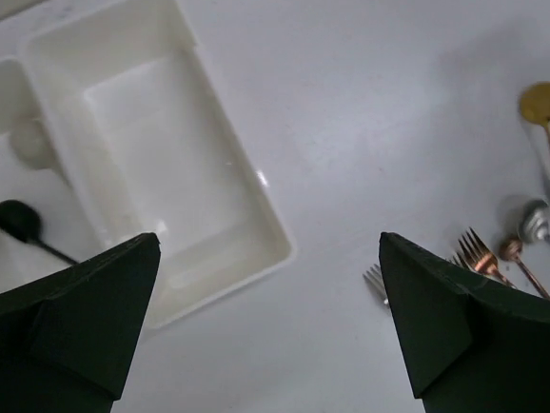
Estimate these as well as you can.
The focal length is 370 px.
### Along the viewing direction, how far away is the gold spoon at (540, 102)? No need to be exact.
41 cm

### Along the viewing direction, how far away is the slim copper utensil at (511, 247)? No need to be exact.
39 cm

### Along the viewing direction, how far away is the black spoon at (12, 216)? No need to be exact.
36 cm

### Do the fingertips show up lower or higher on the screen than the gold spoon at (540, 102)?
lower

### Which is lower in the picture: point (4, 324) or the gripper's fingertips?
point (4, 324)

